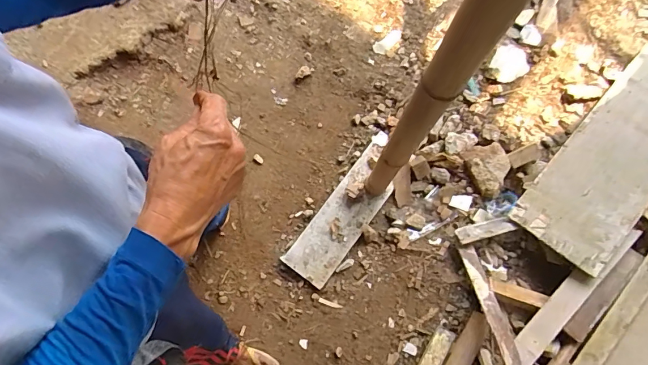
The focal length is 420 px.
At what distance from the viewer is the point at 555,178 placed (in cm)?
136.2

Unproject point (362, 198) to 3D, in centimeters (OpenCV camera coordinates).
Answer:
(12.2, 5.0, 132.9)

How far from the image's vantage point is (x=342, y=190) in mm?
1331

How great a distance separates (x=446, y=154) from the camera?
4.422 feet

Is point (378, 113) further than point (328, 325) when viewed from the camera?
Yes

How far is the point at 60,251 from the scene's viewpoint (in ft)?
1.037

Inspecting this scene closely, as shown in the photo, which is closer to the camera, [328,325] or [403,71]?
[328,325]

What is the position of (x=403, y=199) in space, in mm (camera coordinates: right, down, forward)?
(258, 54, 1358)

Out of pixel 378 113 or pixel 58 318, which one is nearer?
pixel 58 318

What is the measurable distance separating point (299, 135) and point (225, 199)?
1.035 metres

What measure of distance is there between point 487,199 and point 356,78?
59.4 cm

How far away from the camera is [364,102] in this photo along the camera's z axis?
4.665 ft

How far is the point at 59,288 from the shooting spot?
0.323 metres

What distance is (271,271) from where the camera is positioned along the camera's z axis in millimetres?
1308

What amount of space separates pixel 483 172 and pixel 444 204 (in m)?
0.160

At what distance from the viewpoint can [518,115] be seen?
141.2cm

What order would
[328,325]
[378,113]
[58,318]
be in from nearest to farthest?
[58,318] < [328,325] < [378,113]

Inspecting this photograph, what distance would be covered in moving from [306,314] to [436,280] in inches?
16.58

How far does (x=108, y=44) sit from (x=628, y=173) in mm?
1723

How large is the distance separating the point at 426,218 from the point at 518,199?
29.6 cm

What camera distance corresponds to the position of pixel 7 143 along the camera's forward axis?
24.9 centimetres

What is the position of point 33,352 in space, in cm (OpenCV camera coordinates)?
(-21.0, 12.3, 30.3)

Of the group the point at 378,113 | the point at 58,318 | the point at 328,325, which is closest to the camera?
the point at 58,318
